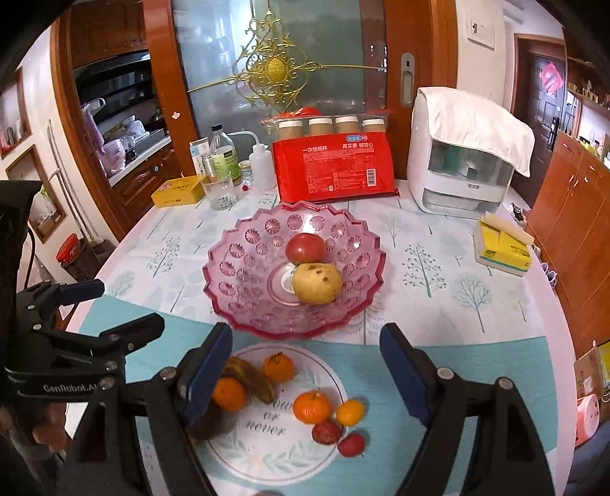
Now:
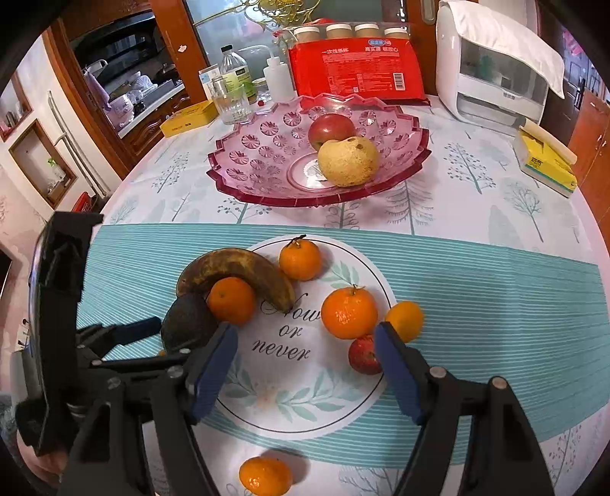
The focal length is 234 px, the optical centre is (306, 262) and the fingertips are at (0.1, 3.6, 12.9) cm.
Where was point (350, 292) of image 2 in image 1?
[312, 397]
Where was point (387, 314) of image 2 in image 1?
[338, 409]
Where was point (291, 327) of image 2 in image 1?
[272, 413]
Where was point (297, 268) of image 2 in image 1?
[276, 375]
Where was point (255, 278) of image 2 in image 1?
[246, 381]
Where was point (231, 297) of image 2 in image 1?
[230, 393]
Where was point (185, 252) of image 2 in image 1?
[185, 347]
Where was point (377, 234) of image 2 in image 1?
[336, 345]
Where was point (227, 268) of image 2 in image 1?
[225, 371]
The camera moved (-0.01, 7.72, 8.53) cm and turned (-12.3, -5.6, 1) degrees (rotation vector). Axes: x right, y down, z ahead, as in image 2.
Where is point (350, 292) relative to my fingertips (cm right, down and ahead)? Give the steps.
Match in image 1: (312, 397)
Lens distortion: too large to triangulate
Depth by eye ≈ 17.6 cm
Right of the camera = (x - centre x) * depth / focal length = (350 - 306) * 17.6 / 234 = 3.3 cm
Down from the camera = (y - centre y) * depth / focal length = (292 - 262) * 17.6 / 234 = 2.3 cm
From the fingertips = (right, down, depth) - fingertips = (3.3, 2.3, 17.6) - (0.1, 3.6, 12.9) = (3.2, -1.3, 4.7) cm
Between the fingers? no
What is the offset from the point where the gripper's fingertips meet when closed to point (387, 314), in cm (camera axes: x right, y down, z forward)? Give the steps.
Match in image 1: (338, 409)
Lens distortion: too large to triangulate
Depth by eye ≈ 17.7 cm
Right of the camera ≈ 6.6 cm
Down from the camera ≈ 4.2 cm
From the fingertips = (right, down, depth) - fingertips = (6.6, 4.2, 17.7) - (0.1, 3.6, 12.9) = (6.5, 0.6, 4.8) cm
Between the fingers? no
